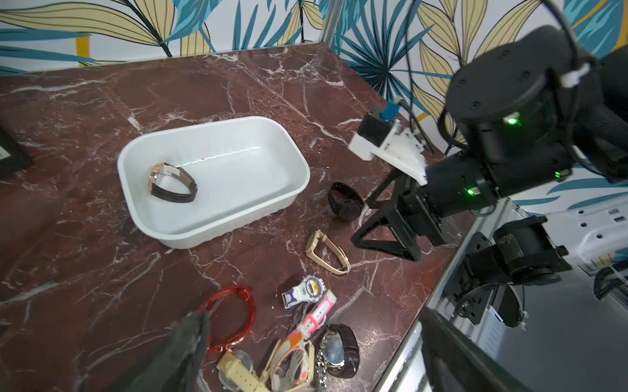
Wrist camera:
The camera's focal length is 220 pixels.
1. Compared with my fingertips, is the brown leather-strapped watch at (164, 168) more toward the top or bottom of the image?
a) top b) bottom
a) top
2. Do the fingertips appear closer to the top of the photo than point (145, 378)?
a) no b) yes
b) yes
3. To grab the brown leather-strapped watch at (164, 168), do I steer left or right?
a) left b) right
a) left
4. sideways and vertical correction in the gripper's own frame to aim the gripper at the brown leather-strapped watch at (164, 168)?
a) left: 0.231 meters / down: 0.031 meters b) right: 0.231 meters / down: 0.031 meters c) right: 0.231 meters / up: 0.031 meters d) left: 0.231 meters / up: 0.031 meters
a) left: 0.231 meters / down: 0.031 meters
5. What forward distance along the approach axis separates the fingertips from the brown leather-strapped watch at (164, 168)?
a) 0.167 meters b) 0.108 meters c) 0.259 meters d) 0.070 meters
c) 0.259 meters
